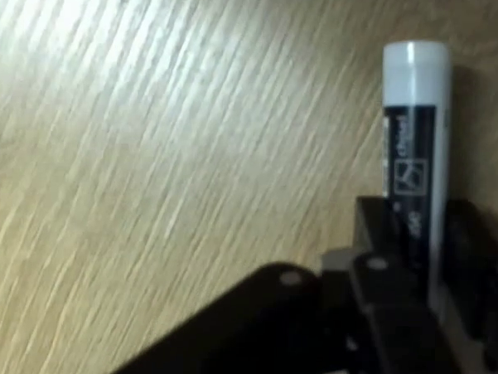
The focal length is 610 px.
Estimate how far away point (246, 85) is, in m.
0.20
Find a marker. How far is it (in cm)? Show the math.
Location: (416, 70)
Edges: (417, 41), (417, 270)
Apparent size = 270 - 41 = 229 px
Physical size ≈ 6.0 cm
Distance = focal length · physical size / apparent size = 610 · 6.0 / 229 = 16.0 cm
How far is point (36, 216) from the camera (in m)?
0.21
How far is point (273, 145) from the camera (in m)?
0.20
